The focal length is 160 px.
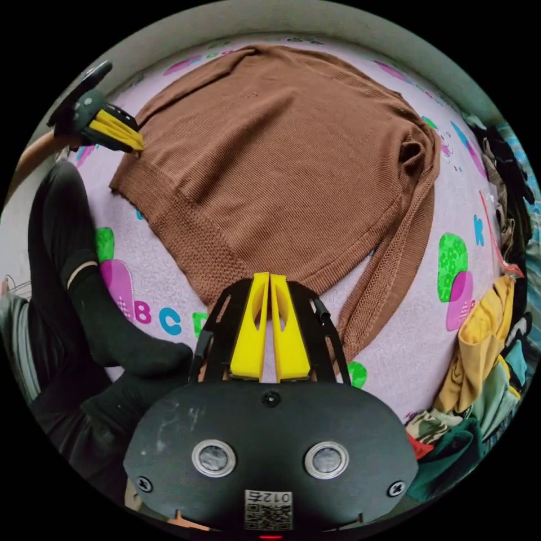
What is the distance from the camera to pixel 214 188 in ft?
0.552

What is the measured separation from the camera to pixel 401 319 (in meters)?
0.194

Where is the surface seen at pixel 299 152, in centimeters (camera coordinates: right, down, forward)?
(3.6, -16.0, 16.9)

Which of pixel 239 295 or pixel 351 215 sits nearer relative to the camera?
pixel 239 295

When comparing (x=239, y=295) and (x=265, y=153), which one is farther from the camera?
(x=265, y=153)

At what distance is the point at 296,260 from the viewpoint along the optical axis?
176 millimetres

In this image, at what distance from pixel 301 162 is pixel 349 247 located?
123 mm

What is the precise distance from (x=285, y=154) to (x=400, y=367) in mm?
400

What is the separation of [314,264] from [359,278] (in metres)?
0.067

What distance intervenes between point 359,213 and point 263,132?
0.171m

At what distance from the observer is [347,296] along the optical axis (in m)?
0.187

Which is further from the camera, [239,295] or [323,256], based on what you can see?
[323,256]

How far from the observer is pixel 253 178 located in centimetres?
17.1

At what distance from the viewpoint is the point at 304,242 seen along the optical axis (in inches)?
6.87

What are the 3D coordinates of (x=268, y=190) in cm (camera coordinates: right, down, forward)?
(-0.4, -9.9, 16.9)

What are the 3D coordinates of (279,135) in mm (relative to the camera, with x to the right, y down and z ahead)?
(11, -192, 168)

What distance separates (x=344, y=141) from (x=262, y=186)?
0.151m

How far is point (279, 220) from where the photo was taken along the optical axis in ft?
0.560

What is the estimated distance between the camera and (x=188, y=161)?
0.159m

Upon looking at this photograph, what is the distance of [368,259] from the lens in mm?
184

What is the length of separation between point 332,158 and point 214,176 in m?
0.158
